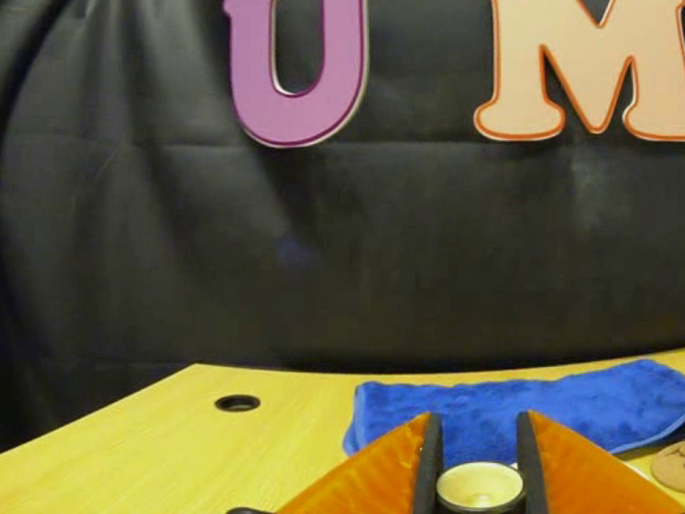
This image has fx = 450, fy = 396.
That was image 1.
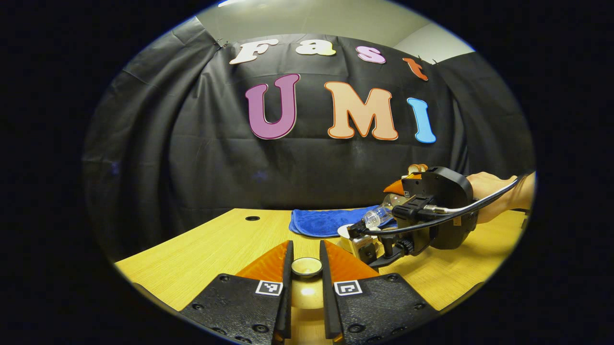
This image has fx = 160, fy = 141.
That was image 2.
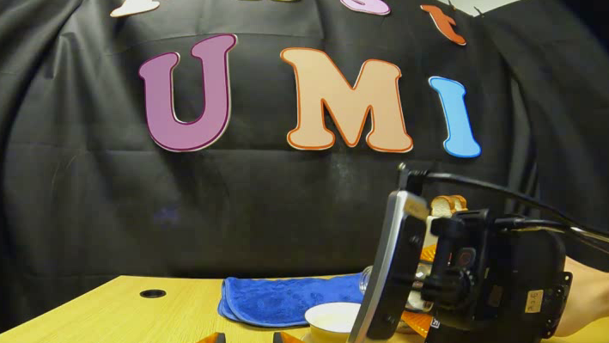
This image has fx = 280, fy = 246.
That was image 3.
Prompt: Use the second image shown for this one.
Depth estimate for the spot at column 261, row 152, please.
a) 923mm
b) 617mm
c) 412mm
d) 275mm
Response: b

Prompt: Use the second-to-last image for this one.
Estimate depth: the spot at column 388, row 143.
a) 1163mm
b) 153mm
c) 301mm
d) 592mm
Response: d

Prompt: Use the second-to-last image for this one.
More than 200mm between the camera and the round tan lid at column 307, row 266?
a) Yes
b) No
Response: b

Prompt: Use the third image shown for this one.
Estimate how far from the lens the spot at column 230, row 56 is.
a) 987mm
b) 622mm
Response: b

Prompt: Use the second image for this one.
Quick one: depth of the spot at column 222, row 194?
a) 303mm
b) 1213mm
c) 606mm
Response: c

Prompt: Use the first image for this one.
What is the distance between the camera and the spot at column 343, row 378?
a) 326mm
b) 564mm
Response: b

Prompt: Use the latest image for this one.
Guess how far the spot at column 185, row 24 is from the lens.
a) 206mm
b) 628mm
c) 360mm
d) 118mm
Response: b

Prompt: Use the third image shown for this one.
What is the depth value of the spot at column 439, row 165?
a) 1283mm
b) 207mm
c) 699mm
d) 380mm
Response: c

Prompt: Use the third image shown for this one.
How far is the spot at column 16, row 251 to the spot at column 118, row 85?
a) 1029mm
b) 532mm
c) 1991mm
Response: b

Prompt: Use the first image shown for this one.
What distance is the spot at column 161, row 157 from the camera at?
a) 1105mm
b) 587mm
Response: b

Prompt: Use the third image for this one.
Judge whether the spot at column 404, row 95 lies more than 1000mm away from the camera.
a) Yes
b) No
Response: b

